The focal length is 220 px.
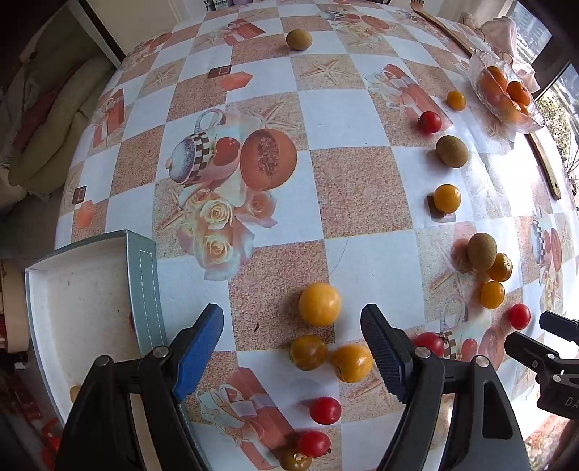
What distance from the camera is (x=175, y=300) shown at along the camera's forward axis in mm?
140

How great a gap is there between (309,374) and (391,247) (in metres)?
0.099

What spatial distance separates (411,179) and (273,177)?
0.101 metres

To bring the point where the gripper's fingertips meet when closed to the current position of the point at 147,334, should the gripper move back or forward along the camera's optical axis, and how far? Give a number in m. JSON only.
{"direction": "back", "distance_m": 0.018}

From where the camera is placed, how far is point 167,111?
17.0cm

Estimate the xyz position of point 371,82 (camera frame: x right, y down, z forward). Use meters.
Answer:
(0.076, -0.156, 0.160)

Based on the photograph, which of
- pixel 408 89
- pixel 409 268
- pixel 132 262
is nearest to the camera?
pixel 132 262

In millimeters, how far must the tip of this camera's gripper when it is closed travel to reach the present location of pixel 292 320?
12

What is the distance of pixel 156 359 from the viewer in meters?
0.063

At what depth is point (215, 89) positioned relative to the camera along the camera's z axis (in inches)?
6.64

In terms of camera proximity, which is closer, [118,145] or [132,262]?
[132,262]

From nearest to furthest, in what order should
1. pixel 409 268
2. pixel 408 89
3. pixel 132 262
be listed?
pixel 132 262 < pixel 409 268 < pixel 408 89

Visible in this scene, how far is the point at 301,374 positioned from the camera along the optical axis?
12.8cm

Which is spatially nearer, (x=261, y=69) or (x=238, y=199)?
(x=238, y=199)

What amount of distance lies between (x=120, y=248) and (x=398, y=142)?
236mm

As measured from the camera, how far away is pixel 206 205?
149 millimetres

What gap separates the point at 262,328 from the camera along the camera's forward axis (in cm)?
13.5

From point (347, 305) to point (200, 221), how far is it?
0.374 feet

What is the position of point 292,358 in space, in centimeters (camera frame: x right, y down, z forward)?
(0.1, 6.3, 11.6)

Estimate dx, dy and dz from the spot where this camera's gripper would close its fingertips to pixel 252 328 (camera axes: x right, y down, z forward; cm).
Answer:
(-2.5, 1.7, 0.4)

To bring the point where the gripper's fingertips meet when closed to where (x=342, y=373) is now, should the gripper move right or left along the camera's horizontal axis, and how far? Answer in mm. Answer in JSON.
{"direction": "right", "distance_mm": 29}

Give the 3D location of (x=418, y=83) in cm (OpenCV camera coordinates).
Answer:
(13.1, -17.0, 15.7)

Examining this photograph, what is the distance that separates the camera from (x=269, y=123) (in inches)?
6.17

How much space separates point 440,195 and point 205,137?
0.611ft

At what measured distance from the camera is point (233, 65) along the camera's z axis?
174 millimetres

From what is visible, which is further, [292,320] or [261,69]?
[261,69]
